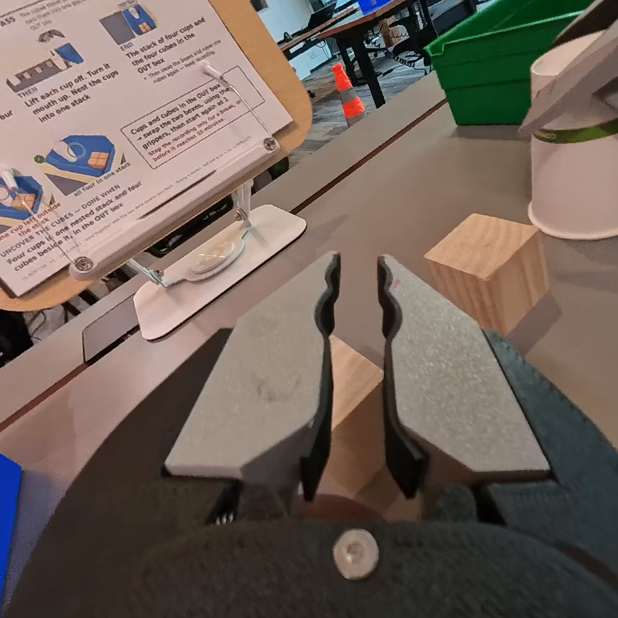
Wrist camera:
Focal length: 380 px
Q: How far is pixel 209,317 from where the picture was taken?
A: 41.5 centimetres
Q: Pixel 89,200 or pixel 380,17: which one is farther away from the camera?
A: pixel 380,17
Q: What depth does the camera see pixel 129,236 at?
A: 33.4 centimetres
Q: How much distance separates the camera from pixel 62,263?
A: 33.6 centimetres
Q: What's the range from the camera to pixel 5,470?
A: 35.4 centimetres
Q: Is the camera more than 10 centimetres away from pixel 130,460?
A: no
